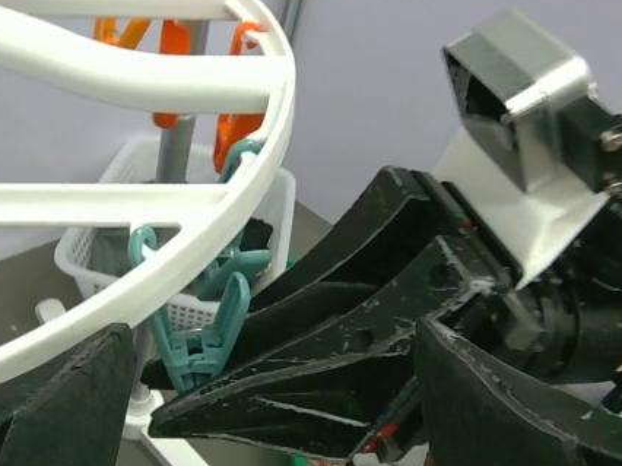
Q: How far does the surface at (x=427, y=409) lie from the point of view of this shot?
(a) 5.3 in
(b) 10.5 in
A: (a)
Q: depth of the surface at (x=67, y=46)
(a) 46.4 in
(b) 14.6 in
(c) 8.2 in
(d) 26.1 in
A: (c)
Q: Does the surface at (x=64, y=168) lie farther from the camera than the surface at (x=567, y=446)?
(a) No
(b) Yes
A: (b)
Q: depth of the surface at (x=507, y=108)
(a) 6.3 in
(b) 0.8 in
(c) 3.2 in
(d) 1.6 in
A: (a)
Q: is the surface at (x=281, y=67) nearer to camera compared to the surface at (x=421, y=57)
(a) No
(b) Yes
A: (b)
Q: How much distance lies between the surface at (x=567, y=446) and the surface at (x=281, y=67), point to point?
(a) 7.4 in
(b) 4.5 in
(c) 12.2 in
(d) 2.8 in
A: (a)
